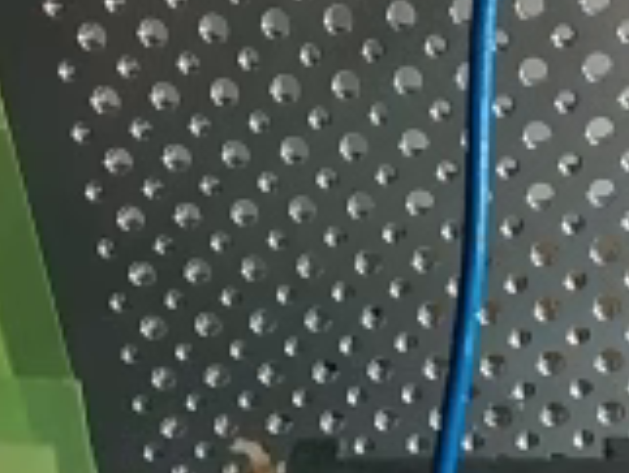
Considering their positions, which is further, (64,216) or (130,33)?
(64,216)

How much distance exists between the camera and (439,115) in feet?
1.261

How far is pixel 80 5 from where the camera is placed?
1.293ft

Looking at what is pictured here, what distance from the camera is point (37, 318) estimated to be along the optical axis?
1.423 feet

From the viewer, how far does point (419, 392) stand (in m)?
0.416

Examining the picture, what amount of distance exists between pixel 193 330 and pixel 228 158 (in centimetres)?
6.4

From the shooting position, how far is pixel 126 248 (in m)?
0.418

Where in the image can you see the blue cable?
[474,193]

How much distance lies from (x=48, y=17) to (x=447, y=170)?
135 mm

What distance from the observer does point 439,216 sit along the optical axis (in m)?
0.392

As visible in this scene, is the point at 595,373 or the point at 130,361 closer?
the point at 595,373

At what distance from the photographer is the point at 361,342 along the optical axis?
41.2cm

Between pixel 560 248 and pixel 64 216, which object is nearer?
pixel 560 248

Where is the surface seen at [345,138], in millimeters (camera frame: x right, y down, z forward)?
(10, -32, 390)

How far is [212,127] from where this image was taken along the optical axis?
0.398 m

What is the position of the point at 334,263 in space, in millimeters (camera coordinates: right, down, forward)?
(7, 9, 405)

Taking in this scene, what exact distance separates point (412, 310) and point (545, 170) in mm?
67

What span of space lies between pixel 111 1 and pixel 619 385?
210 millimetres
